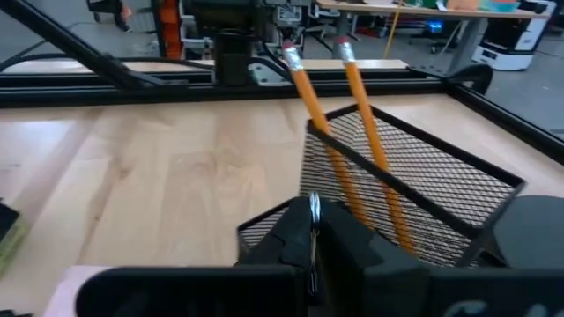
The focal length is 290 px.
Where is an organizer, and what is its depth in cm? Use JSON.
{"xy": [456, 190], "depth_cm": 15.7}
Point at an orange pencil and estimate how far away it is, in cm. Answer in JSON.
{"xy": [394, 202], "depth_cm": 13.9}
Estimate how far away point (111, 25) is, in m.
3.551
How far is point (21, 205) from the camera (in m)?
0.232
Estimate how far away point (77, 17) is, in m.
3.420
